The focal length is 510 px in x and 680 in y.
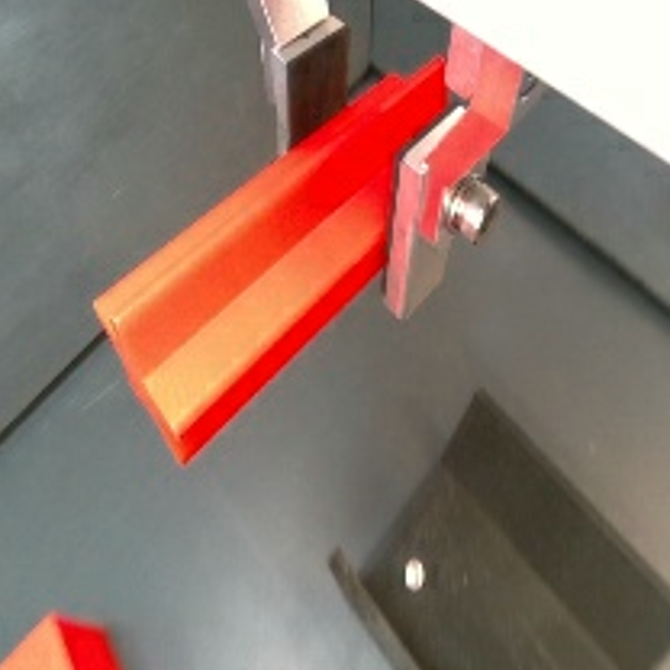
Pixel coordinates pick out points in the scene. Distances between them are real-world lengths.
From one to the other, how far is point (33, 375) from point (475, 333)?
0.951 ft

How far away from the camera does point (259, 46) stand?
0.365 m

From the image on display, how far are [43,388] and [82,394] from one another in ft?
0.082

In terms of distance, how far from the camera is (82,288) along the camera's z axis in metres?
0.335

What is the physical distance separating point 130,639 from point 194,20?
29.8cm

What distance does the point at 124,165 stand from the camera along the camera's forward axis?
33.7cm

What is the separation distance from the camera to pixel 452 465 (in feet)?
0.924

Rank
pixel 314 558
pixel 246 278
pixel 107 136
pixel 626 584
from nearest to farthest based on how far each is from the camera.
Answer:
pixel 246 278
pixel 626 584
pixel 314 558
pixel 107 136

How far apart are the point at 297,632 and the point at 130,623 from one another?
9.6 centimetres

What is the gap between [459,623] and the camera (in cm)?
25.5

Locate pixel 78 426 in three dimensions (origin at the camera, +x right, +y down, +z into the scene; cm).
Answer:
(-16.9, 4.6, 32.8)

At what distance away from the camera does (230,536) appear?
0.291 m

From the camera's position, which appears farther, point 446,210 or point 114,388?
point 114,388

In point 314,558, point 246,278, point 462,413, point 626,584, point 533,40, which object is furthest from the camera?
point 462,413

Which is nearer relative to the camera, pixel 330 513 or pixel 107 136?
pixel 330 513

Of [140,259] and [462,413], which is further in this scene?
[140,259]

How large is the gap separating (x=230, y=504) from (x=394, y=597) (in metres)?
0.103

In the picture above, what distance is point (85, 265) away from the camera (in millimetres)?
335

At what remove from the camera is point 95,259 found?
1.105 feet

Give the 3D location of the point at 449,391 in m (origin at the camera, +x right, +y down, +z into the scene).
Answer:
(0.069, 0.026, 0.309)

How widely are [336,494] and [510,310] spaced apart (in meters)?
0.141

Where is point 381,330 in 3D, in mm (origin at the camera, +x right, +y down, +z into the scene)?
(30, -2, 329)

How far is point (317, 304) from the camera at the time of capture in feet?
0.382
